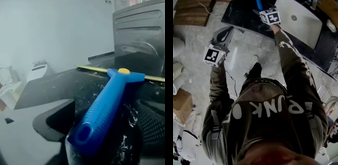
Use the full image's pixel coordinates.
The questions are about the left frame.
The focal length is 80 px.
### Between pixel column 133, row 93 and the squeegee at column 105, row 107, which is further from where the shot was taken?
pixel column 133, row 93

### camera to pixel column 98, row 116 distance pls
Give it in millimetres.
about 75 millimetres

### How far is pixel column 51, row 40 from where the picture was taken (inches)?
about 60.3 inches

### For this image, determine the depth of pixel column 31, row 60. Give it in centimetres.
about 164.8 centimetres

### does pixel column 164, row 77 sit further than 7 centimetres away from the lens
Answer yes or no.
yes

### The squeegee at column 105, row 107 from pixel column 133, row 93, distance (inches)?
about 2.4 inches

